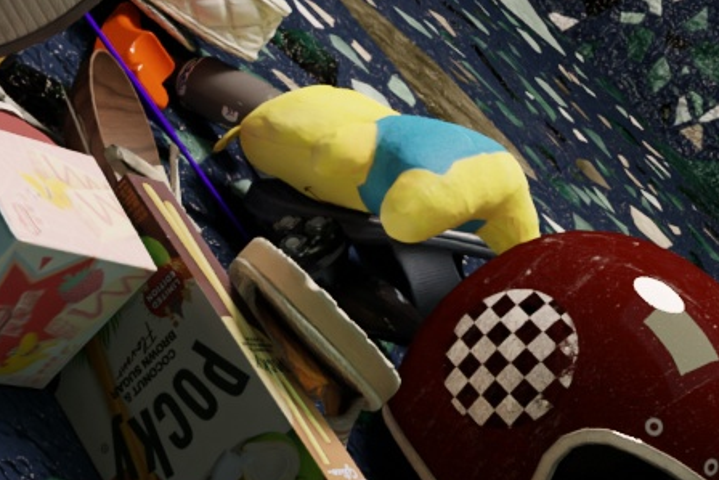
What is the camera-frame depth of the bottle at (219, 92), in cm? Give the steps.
Opposite edges: (170, 84), (281, 92)
Physical size across the line of sight ≈ 8.6 cm
Size in pixels = √((281 - 170)² + (92 - 84)²) = 111 px
Focal length ≈ 1470 px
Distance = focal length × physical size / size in pixels = 1470 × 8.6 / 111 = 113.9 cm
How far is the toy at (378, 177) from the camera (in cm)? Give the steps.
Opposite edges: (227, 130), (540, 233)
Physical size across the line of sight ≈ 22.8 cm
Size in pixels = √((540 - 227)² + (233 - 130)²) = 330 px
Distance = focal length × physical size / size in pixels = 1470 × 22.8 / 330 = 101.6 cm
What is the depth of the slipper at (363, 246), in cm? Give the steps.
Opposite edges: (232, 186), (492, 256)
Physical size across the line of sight ≈ 20.2 cm
Size in pixels = √((492 - 232)² + (256 - 186)²) = 269 px
Distance = focal length × physical size / size in pixels = 1470 × 20.2 / 269 = 110.4 cm
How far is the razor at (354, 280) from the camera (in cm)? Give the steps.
Opposite edges: (284, 216), (411, 336)
Physical size across the line of sight ≈ 12.2 cm
Size in pixels = √((411 - 284)² + (336 - 216)²) = 175 px
Distance = focal length × physical size / size in pixels = 1470 × 12.2 / 175 = 102.5 cm
